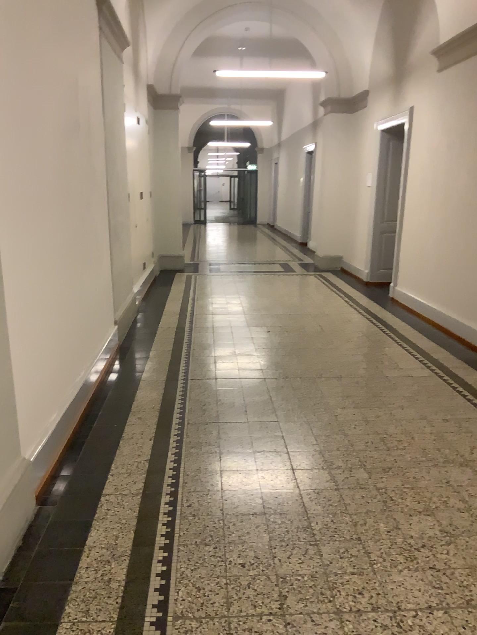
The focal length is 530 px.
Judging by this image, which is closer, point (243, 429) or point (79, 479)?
point (79, 479)

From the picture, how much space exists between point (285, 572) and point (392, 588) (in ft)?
1.36

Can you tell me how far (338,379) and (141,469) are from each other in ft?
6.28

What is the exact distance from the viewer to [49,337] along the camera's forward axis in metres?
2.88

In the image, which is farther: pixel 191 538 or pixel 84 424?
pixel 84 424

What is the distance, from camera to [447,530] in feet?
7.86

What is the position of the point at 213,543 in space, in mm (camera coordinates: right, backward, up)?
(-103, -2277, -1008)

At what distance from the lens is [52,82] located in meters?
2.93

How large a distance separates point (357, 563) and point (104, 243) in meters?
3.30

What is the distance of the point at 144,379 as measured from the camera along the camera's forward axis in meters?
4.19

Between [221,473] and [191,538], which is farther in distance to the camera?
[221,473]

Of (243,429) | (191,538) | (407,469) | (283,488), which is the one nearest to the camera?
(191,538)

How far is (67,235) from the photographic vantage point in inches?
129

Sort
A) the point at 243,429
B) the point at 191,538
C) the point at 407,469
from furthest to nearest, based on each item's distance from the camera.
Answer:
the point at 243,429
the point at 407,469
the point at 191,538

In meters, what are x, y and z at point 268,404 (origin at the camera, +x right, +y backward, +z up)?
(0.22, -3.75, -0.67)

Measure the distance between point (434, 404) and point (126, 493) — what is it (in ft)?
7.44

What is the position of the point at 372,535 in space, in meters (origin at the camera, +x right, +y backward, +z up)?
(0.60, -2.35, -1.01)

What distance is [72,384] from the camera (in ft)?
11.1

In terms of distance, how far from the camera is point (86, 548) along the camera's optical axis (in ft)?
7.32

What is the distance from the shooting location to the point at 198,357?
4707 millimetres

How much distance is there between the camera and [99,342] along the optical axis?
14.3 feet

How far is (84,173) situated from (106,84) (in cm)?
131

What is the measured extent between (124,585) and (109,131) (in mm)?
3934
